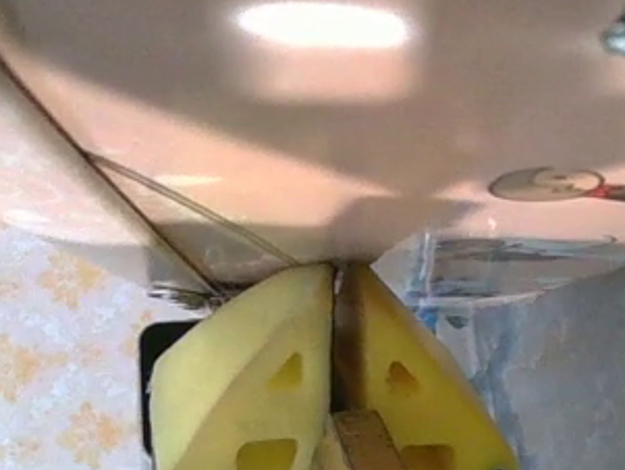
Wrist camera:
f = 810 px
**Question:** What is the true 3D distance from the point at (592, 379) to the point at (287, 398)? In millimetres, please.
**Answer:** About 157mm.

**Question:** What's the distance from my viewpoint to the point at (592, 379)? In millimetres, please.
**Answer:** I'd estimate 242mm.

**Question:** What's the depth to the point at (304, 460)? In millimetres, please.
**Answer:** The camera is 115mm from the point at (304, 460).

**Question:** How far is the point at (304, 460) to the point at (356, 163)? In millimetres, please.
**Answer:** Approximately 54mm.

